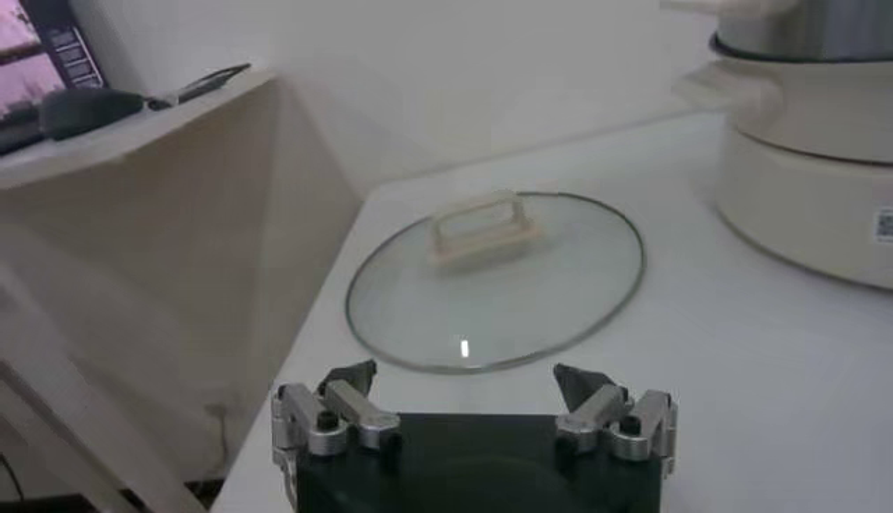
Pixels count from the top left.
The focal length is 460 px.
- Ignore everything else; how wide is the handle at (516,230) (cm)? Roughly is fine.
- It's about 5 cm across.
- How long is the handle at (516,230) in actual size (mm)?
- I make the handle at (516,230) about 88 mm.
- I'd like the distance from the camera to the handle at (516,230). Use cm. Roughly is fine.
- About 42 cm.
